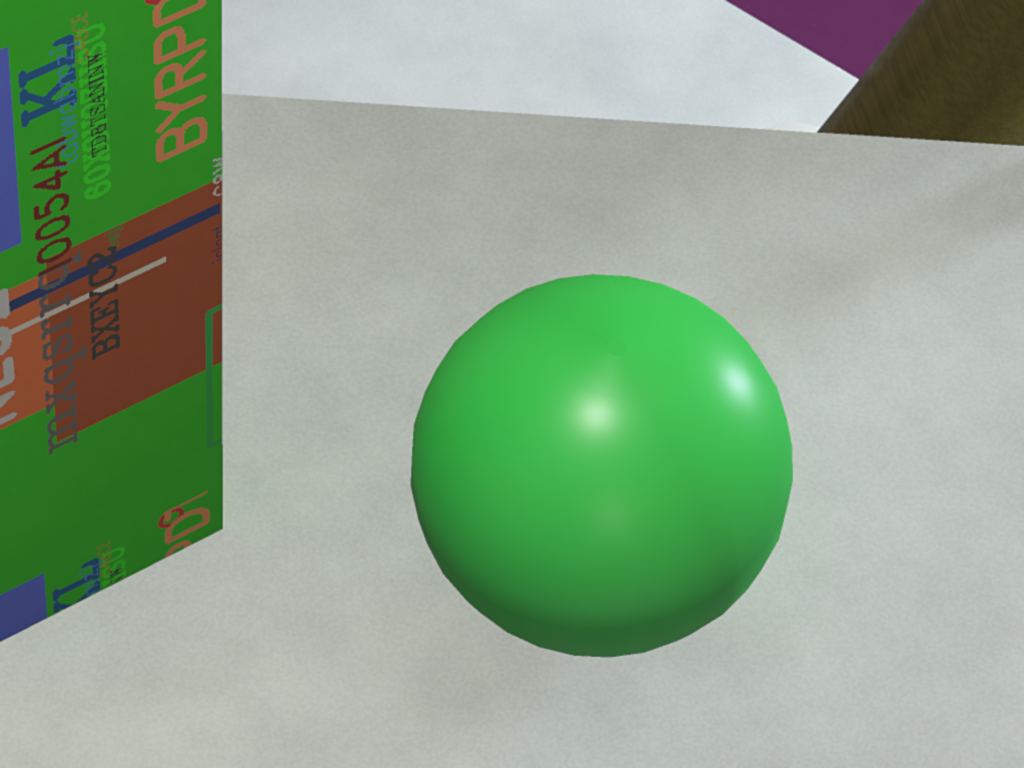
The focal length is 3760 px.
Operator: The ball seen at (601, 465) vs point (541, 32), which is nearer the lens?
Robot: The ball seen at (601, 465)
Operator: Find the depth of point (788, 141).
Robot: 0.815 m
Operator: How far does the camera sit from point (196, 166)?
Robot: 0.651 m
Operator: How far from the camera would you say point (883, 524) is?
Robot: 0.755 m
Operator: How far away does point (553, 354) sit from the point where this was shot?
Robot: 0.686 m
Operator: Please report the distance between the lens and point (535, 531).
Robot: 0.683 m
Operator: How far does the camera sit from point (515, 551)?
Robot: 0.686 m
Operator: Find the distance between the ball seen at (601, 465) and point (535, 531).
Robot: 0.017 m
